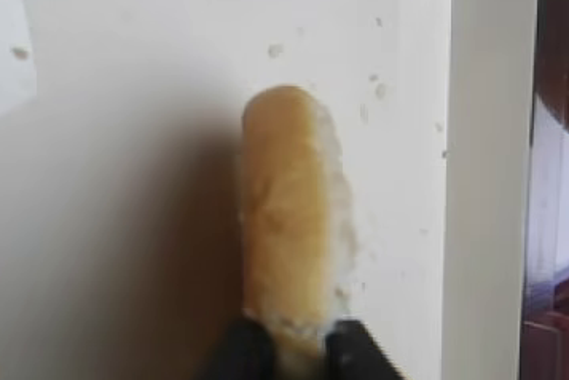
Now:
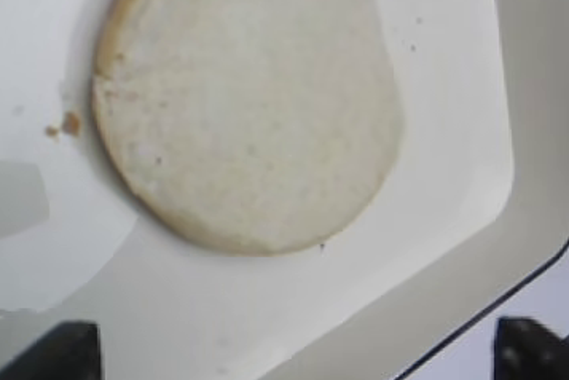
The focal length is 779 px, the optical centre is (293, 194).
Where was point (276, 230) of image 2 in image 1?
out of view
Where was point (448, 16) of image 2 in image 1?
[400, 254]
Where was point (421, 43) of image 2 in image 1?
[371, 281]
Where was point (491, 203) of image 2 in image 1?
out of view
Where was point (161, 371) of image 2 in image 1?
out of view
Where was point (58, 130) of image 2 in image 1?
out of view
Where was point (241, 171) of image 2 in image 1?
out of view
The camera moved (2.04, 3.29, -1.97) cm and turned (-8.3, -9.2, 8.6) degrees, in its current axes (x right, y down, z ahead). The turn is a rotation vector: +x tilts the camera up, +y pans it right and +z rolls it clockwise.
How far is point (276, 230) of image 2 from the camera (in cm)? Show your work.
Same point in image 1: out of view, so can't triangulate
Depth by eye ~ 19.9 cm
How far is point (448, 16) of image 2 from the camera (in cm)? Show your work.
Same point in image 1: (400, 254)
Lens distortion: small
Without the rotation = (400, 254) rotated by (8.3, 9.2, -8.6) degrees = (531, 114)
Disparity in y = 114 - 16 = 98 px
Pixels from centre = 114 - 194 = -80 px
Depth = (focal length * move down - pixels from centre * move ahead) / disparity = (779 * 3.29 - (-80) * (-1.97)) / 98 = (2562.91 - 157.6) / 98 = 2405.31 / 98 = 24.5 cm
